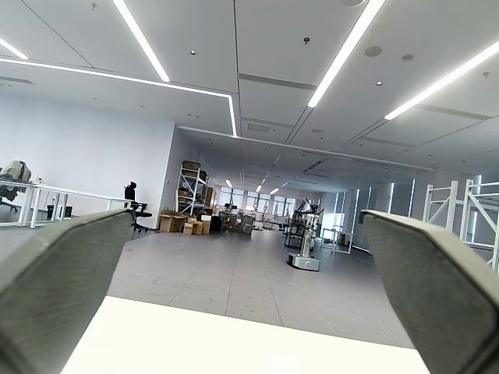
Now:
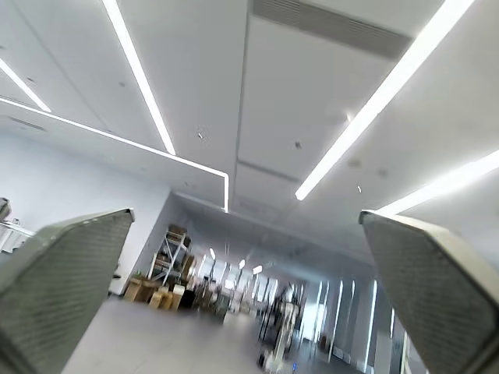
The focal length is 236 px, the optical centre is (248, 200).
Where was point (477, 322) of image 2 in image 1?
on the gripper
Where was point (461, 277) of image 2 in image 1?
on the gripper
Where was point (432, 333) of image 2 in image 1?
on the gripper
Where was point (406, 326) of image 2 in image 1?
on the gripper
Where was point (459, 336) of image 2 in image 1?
on the gripper
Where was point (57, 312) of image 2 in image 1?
on the gripper
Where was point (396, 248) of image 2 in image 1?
on the gripper
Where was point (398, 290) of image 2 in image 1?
on the gripper
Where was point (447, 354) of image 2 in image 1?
on the gripper
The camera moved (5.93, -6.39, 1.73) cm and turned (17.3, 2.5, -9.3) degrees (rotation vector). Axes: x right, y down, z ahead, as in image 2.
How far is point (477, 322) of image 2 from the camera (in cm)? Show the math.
In image 1: it moves with the camera, so can't triangulate
Estimated depth ≈ 4.7 cm
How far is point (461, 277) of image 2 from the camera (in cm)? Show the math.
In image 1: it moves with the camera, so can't triangulate
Estimated depth ≈ 5.1 cm
